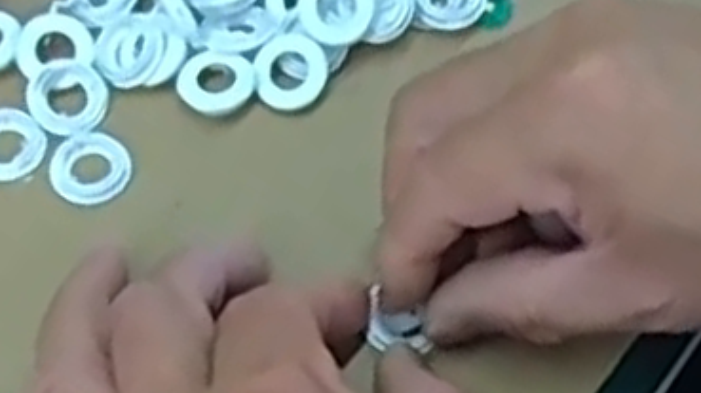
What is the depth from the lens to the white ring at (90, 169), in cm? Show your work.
Edge pixels: (48, 169), (132, 169)
Physical size across the line of sight: about 2.4 cm
Size in the image = 132 - 48 = 84 px
Focal length: about 1320 px
Depth = focal length * physical size / size in the image = 1320 * 2.4 / 84 = 37.7 cm
